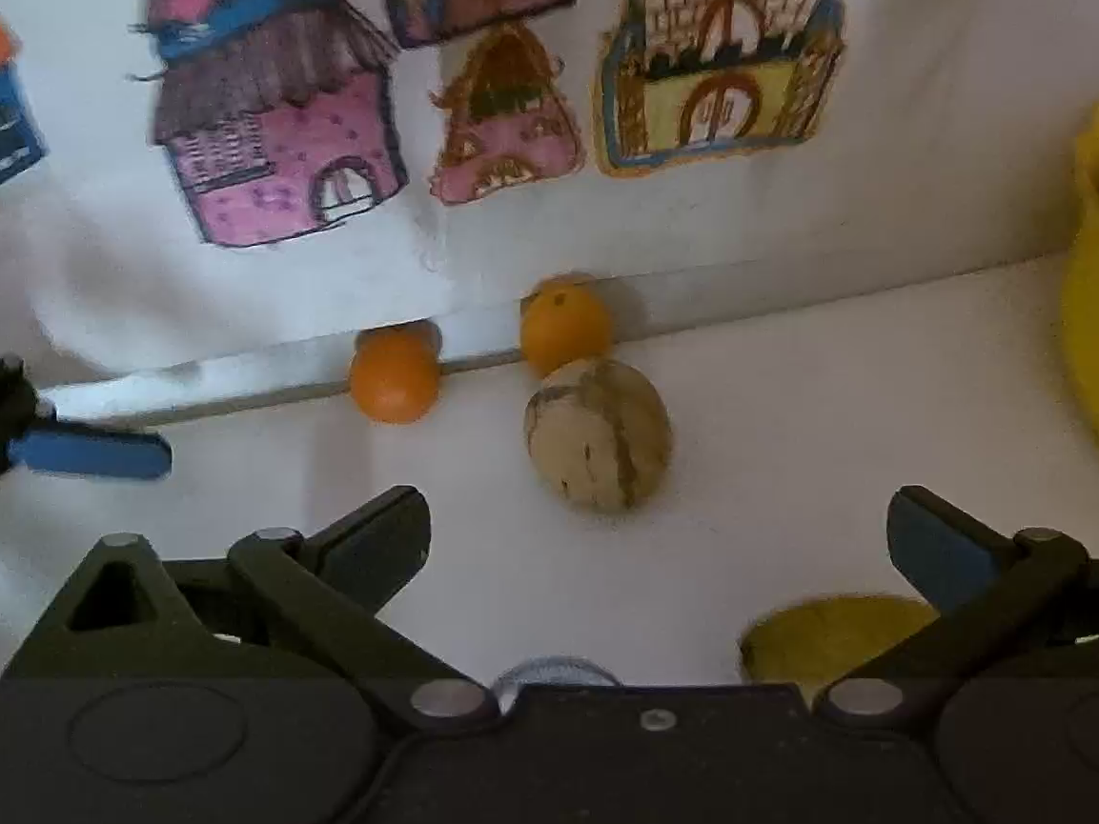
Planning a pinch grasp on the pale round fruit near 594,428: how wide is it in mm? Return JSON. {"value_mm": 48}
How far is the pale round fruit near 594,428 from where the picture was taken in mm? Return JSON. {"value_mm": 218}
